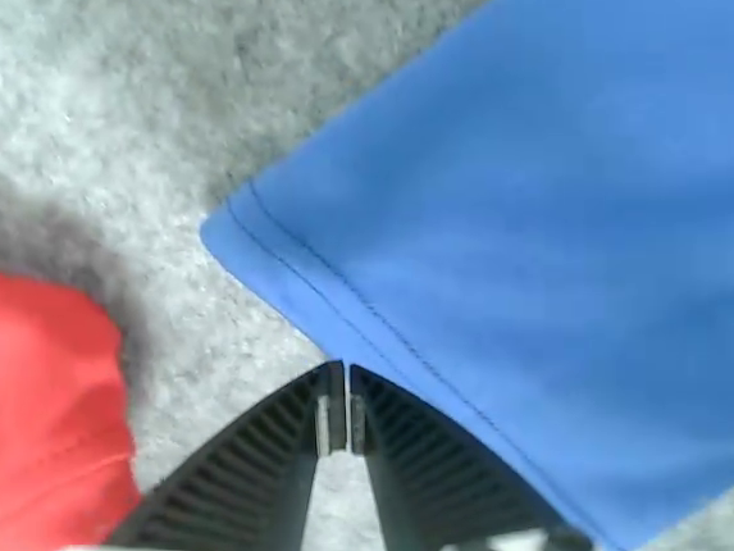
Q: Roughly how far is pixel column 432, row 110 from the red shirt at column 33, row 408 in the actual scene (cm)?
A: Approx. 10.9 centimetres.
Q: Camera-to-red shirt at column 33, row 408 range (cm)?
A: Approx. 12.2 centimetres.
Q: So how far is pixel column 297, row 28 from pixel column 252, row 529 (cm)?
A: Approx. 10.2 centimetres.
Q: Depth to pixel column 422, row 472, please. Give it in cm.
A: Approx. 9.5 centimetres.
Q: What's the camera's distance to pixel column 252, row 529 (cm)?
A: Approx. 8.4 centimetres.
